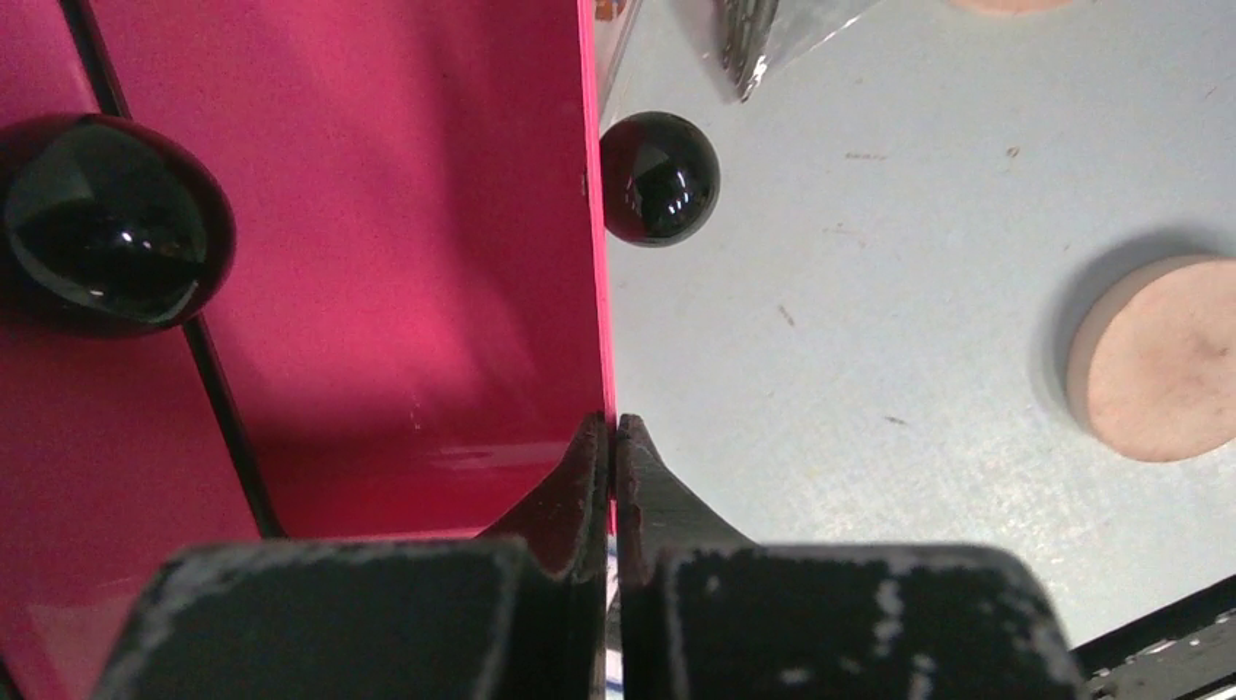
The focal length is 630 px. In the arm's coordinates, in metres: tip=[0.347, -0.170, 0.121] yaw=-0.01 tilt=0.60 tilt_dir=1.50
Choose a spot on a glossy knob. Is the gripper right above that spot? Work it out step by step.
Glossy knob: at (117, 241)
Where the gripper would land: (606, 322)
Gap right in the picture ~ -0.114 m
Gap up in the picture ~ 0.045 m
Picture right, in the arm's axes = (cos(yaw), sin(yaw)) = (cos(-0.01), sin(-0.01)) = (1.000, -0.010)
Picture up, in the arm's axes = (-sin(yaw), cos(yaw)) = (0.010, 1.000)
Move = gap right * picture right + gap up * picture up = -0.114 * (1.000, -0.010) + 0.045 * (0.010, 1.000) = (-0.114, 0.046) m
Target = tip + move = (0.347, -0.170) + (-0.114, 0.046) = (0.233, -0.124) m
Distance to move = sqrt((-0.114)**2 + 0.046**2) = 0.123 m
Lined up (within 0.02 m)? 0.123 >= 0.02, so no
